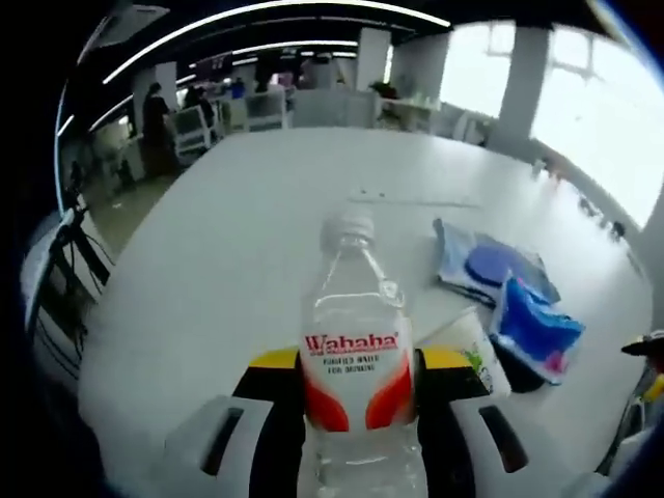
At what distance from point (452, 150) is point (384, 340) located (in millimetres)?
866

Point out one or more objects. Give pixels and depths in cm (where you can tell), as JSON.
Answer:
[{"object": "white table", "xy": [228, 259], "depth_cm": 25.6}, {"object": "white paper cup", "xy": [475, 348], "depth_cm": 13.2}, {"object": "clear plastic Wahaha water bottle", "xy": [356, 368]}]

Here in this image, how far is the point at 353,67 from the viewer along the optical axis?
3707 millimetres

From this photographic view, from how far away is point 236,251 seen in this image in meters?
0.267

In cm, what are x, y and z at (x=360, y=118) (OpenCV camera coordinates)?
(3.9, -73.8, 102.7)

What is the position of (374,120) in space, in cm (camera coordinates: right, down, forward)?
(11.2, -73.0, 103.5)

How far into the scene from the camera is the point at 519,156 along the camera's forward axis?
188.1 centimetres

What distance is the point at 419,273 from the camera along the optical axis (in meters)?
0.265

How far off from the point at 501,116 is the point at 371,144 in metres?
2.722

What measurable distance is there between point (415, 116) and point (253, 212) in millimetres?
3217

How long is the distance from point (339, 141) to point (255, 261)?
1.740ft

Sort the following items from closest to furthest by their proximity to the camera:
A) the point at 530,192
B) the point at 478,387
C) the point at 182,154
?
the point at 478,387 < the point at 530,192 < the point at 182,154

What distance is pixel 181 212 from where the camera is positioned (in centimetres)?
32.7

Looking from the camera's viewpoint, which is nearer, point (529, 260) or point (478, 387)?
point (478, 387)

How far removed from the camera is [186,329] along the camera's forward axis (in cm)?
18.0

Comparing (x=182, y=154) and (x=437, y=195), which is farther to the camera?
(x=182, y=154)

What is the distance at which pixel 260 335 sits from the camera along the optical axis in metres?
0.192

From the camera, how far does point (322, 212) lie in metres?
0.343
